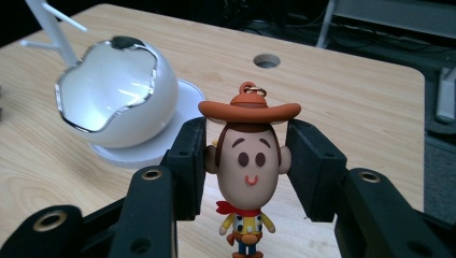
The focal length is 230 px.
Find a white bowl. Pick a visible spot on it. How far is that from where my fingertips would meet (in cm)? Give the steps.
Where the fingertips would meet: at (246, 142), depth ≈ 11.2 cm
White bowl: at (116, 90), depth ≈ 29.7 cm
Ahead = object depth − fingertip depth = 29.7 − 11.2 = 18.5 cm
Right of the fingertips ≈ -15.0 cm
Down from the fingertips ≈ -5.5 cm
Distance = √(ahead² + right² + down²) = √(18.5² + (-15.0)² + (-5.5)²) = 24.4 cm
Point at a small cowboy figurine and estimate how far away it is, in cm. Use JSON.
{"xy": [247, 160], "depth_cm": 8.7}
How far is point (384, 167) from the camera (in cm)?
27.0
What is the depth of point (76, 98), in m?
0.284
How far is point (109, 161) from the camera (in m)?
0.287
